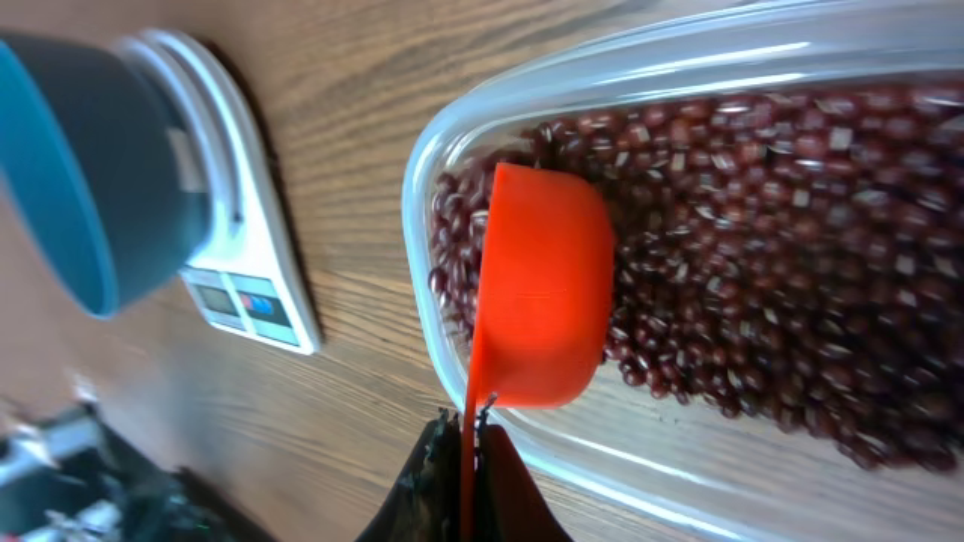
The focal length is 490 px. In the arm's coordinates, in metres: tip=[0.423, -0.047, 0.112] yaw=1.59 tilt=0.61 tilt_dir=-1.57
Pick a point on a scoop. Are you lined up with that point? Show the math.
Scoop: pixel (544, 307)
Where the gripper would land if lowered straight down: (529, 393)
Offset right in the image ~ 0.000 m
Offset up in the image ~ 0.021 m
Image right, in the arm's axes = (cos(yaw), sin(yaw)) = (cos(1.59), sin(1.59)) = (-0.019, 1.000)
Image up, in the arm's axes = (-sin(yaw), cos(yaw)) = (-1.000, -0.019)
Move = offset right * image right + offset up * image up = 0.000 * (-0.019, 1.000) + 0.021 * (-1.000, -0.019) = (-0.021, 0.000) m
New position = tip + move = (0.423, -0.047) + (-0.021, 0.000) = (0.402, -0.047) m
Distance to move = sqrt((-0.021)**2 + 0.000**2) = 0.021 m
Lined up (within 0.02 m)? 0.021 >= 0.02, so no
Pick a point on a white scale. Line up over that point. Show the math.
White scale: pixel (238, 276)
Where the gripper would land if lowered straight down: (529, 393)
Offset right in the image ~ -0.280 m
Offset up in the image ~ -0.077 m (measured parallel to the ground, though from here the point appears above the landing spot)
Image right, in the arm's axes = (cos(yaw), sin(yaw)) = (cos(1.59), sin(1.59)) = (-0.019, 1.000)
Image up, in the arm's axes = (-sin(yaw), cos(yaw)) = (-1.000, -0.019)
Move = offset right * image right + offset up * image up = -0.280 * (-0.019, 1.000) + (-0.077) * (-1.000, -0.019) = (0.082, -0.279) m
New position = tip + move = (0.423, -0.047) + (0.082, -0.279) = (0.505, -0.326) m
Distance to move = sqrt(0.082**2 + (-0.279)**2) = 0.291 m
Lined up to begin with (within 0.02 m)? 0.291 >= 0.02, so no
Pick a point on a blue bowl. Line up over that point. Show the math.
Blue bowl: pixel (115, 220)
Where the gripper would land if lowered straight down: (529, 393)
Offset right in the image ~ -0.237 m
Offset up in the image ~ -0.006 m (measured parallel to the ground, though from here the point appears above the landing spot)
Image right, in the arm's axes = (cos(yaw), sin(yaw)) = (cos(1.59), sin(1.59)) = (-0.019, 1.000)
Image up, in the arm's axes = (-sin(yaw), cos(yaw)) = (-1.000, -0.019)
Move = offset right * image right + offset up * image up = -0.237 * (-0.019, 1.000) + (-0.006) * (-1.000, -0.019) = (0.011, -0.237) m
New position = tip + move = (0.423, -0.047) + (0.011, -0.237) = (0.434, -0.284) m
Distance to move = sqrt(0.011**2 + (-0.237)**2) = 0.237 m
Lined up to begin with (within 0.02 m)? 0.237 >= 0.02, so no
